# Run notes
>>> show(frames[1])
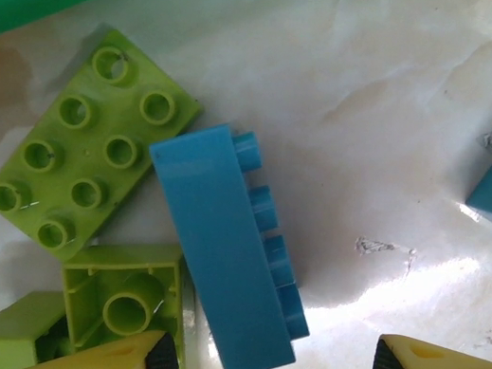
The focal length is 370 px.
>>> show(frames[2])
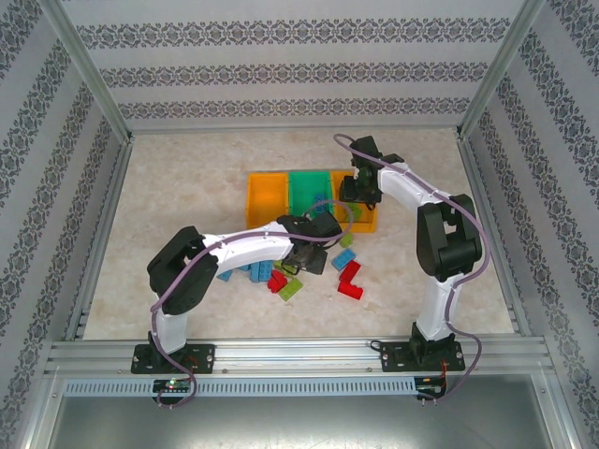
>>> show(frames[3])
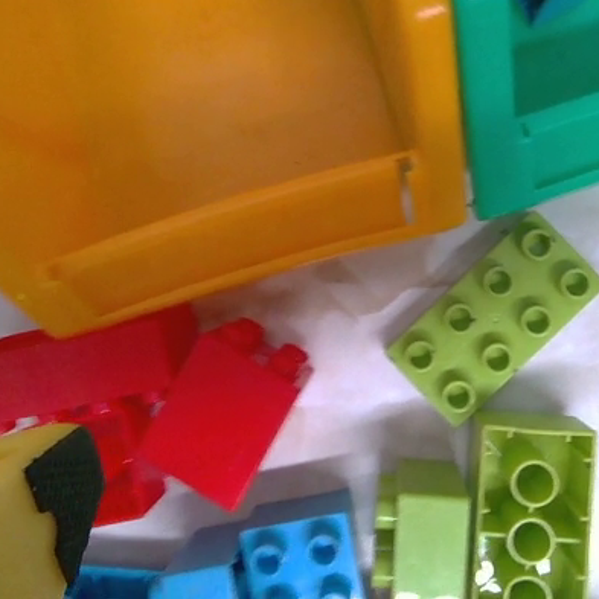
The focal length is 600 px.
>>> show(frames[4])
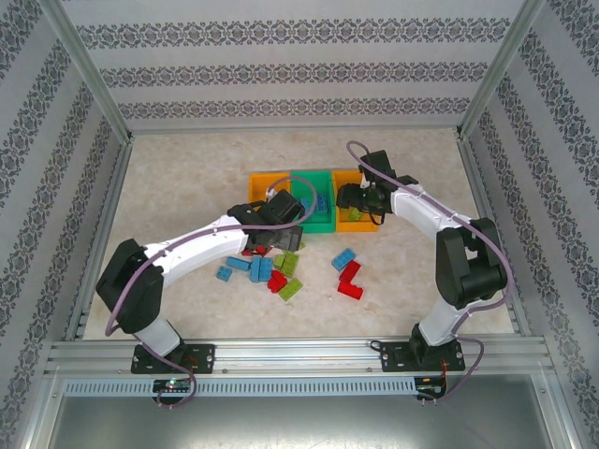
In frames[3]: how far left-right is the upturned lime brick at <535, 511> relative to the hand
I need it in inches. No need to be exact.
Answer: Right by 2 inches
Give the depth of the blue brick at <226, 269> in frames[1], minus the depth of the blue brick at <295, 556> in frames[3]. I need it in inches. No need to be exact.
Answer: -3 inches
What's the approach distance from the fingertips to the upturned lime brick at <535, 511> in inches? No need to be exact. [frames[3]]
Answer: ~2 inches
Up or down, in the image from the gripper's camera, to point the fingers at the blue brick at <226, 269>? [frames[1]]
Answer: Up
